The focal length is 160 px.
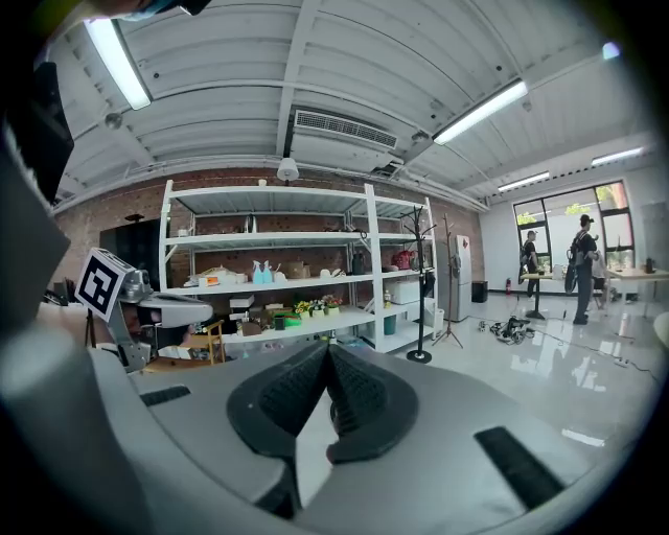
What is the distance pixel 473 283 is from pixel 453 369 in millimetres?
2948

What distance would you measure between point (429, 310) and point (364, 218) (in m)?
1.629

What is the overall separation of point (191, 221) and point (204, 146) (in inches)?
42.04

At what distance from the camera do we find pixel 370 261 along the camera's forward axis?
7.205ft

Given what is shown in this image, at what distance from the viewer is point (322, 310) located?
5.318 ft

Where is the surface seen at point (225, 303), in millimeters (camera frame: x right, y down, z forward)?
(-1215, 419, 1581)

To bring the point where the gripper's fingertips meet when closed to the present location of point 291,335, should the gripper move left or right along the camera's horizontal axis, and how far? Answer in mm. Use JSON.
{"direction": "left", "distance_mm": 342}

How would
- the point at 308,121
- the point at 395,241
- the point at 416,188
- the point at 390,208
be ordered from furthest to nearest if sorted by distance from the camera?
the point at 416,188 → the point at 395,241 → the point at 390,208 → the point at 308,121

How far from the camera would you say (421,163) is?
2.300 meters

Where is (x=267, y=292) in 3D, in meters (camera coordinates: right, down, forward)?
(-0.784, 0.306, 1.823)

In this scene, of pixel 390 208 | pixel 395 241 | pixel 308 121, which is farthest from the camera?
pixel 395 241

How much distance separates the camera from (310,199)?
1.560 m

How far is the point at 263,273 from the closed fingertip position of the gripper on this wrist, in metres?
1.337

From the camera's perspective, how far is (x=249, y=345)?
167.4 centimetres

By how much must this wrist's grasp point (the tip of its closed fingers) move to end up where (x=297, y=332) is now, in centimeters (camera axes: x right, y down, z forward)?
(-28.9, 51.7, 118.3)

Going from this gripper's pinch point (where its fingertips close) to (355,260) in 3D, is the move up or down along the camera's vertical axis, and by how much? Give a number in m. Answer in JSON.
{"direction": "up", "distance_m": 0.115}

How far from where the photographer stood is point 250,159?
63.38 inches

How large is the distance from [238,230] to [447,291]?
3.143 m

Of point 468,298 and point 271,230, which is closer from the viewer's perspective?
point 271,230

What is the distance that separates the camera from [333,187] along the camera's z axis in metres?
2.108

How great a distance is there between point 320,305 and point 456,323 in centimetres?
241.8

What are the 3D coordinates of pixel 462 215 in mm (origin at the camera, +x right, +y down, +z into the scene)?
(3443, -1348, 3346)

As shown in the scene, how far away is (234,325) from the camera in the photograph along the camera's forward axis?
4.263ft

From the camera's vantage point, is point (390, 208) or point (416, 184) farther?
point (416, 184)

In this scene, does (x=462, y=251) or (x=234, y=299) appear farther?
(x=462, y=251)

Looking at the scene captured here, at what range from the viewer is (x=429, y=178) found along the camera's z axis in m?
2.749

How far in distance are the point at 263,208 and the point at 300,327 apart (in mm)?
1368
